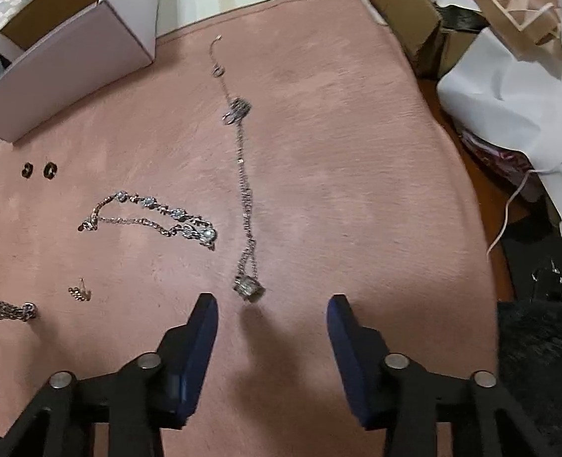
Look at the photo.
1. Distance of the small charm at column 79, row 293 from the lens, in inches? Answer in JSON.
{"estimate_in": 7}
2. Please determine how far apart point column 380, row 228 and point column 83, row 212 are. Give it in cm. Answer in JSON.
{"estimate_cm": 19}
